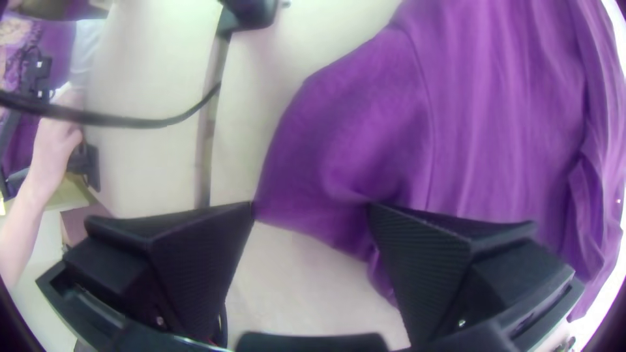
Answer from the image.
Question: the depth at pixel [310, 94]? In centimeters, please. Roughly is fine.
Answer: 10 centimetres.

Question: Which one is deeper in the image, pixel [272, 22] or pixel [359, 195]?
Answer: Looks like pixel [272, 22].

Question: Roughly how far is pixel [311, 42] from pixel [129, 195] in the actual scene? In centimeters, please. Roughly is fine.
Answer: Close to 27 centimetres.

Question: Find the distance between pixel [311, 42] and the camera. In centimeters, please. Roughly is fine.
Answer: About 14 centimetres from the camera.

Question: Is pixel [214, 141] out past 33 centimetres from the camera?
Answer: No

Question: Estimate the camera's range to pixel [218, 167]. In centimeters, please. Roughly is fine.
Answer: Maybe 16 centimetres.

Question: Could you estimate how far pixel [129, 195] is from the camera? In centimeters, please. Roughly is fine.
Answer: That's 20 centimetres.

